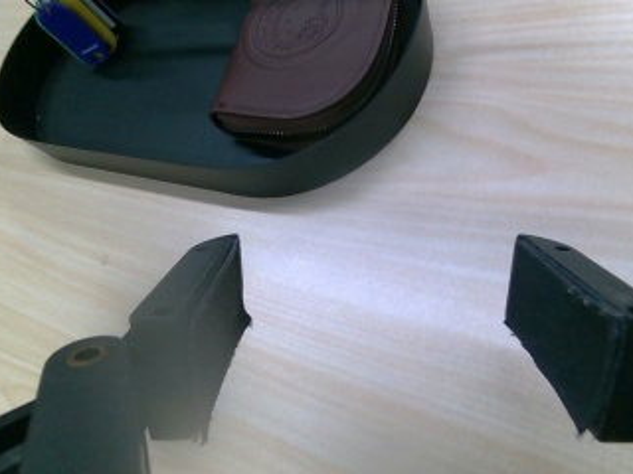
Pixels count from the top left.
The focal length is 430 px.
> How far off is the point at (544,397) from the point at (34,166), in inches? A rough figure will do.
Approx. 13 inches
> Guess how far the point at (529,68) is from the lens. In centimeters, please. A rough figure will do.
Approx. 18 centimeters
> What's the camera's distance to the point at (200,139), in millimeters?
Approx. 244 millimeters
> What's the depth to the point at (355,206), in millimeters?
Approx. 192 millimeters
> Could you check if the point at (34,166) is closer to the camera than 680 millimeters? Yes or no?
Yes
